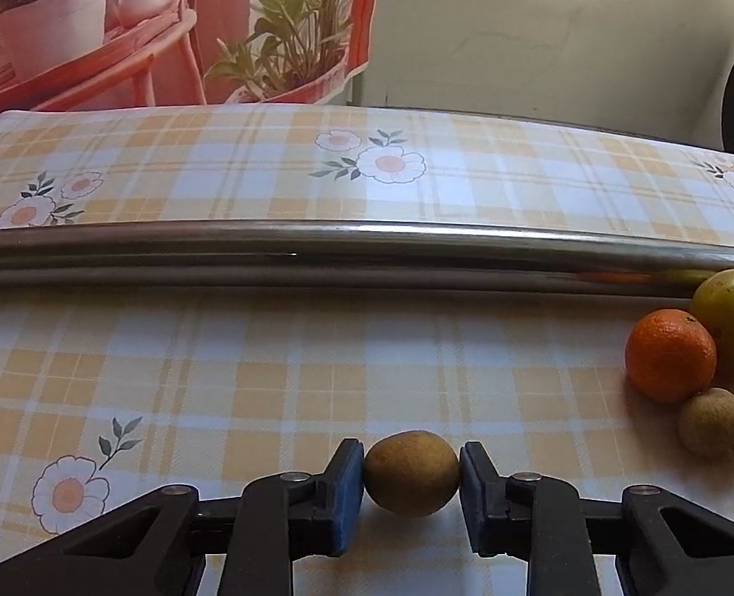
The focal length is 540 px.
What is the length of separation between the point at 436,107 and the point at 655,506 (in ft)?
4.46

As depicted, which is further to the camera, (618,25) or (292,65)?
(618,25)

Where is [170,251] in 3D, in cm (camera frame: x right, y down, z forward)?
(-8.2, -2.0, 21.5)

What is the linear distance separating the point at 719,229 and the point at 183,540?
0.33 metres

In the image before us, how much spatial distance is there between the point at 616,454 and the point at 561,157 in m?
0.21

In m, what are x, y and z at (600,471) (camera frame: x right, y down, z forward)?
(0.084, 0.062, 0.175)

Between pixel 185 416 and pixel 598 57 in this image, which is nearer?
pixel 185 416

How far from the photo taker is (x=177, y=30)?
2.003ft

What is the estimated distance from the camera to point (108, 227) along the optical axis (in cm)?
21.7

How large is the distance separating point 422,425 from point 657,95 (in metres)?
1.48

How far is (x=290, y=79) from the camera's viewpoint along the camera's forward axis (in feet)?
2.87

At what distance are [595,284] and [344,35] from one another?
0.89m

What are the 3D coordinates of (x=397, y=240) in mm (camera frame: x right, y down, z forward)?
(12, -23, 217)

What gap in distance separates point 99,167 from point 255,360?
0.18 meters

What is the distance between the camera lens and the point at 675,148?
35.7 cm

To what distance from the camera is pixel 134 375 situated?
0.20 metres

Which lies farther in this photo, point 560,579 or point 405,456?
point 405,456

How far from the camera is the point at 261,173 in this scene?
0.29 metres

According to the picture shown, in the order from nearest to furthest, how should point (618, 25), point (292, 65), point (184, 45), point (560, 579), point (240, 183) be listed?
1. point (560, 579)
2. point (240, 183)
3. point (184, 45)
4. point (292, 65)
5. point (618, 25)

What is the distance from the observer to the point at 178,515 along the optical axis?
0.282 ft

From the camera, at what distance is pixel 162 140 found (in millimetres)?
317

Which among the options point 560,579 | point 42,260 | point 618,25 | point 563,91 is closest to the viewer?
point 560,579

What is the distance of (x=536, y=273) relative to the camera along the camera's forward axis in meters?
0.22
